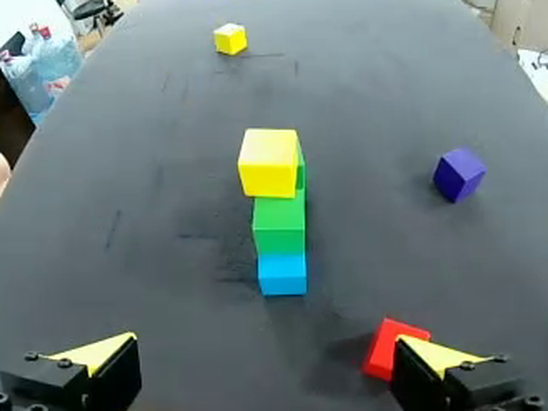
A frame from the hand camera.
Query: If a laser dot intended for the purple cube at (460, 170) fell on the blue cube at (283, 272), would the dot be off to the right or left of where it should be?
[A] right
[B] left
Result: [B]
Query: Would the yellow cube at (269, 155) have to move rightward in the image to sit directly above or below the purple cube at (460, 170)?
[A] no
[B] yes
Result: [B]
